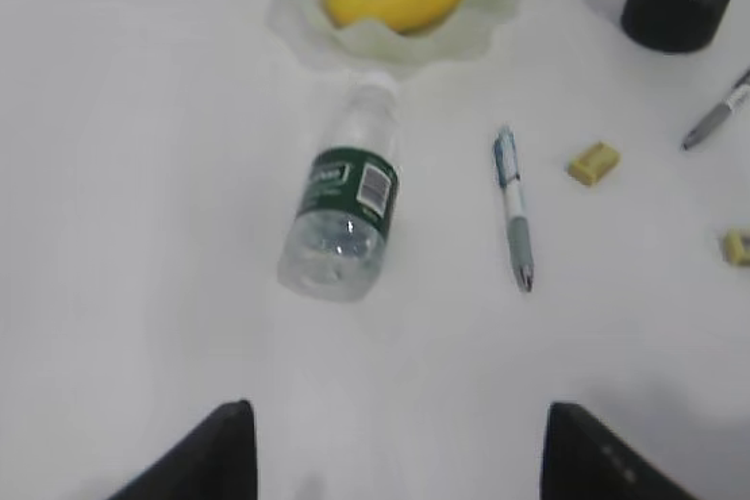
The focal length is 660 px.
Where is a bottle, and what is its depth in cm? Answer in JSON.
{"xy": [333, 256], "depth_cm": 38.6}
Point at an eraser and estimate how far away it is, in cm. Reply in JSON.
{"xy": [600, 160], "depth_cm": 46.1}
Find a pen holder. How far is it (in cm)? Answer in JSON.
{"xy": [675, 8], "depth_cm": 52.0}
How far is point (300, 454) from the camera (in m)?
0.350
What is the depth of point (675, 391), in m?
0.370
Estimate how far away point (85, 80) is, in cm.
53.6
